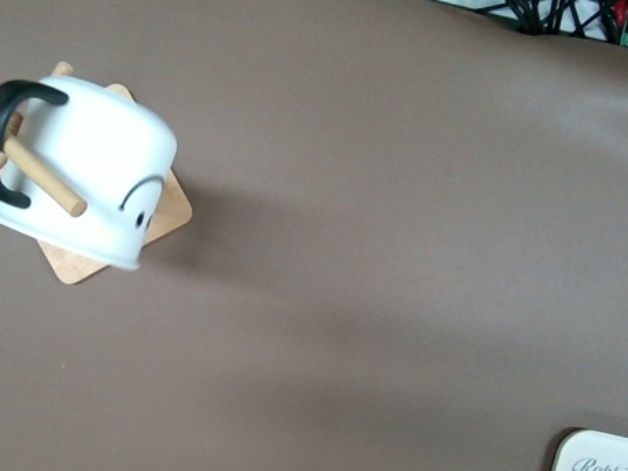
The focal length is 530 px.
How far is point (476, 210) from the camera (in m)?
0.592
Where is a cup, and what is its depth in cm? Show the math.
Location: (103, 144)
Opposite edges: (42, 239), (93, 84)
Span in the image = √((93 - 42)² + (239 - 84)²) = 163 px
Physical span ≈ 8.9 cm
Distance from the camera = focal length · physical span / span in the image = 530 · 8.9 / 163 = 28.9 cm
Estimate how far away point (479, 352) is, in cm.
60.7
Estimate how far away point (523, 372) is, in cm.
61.2
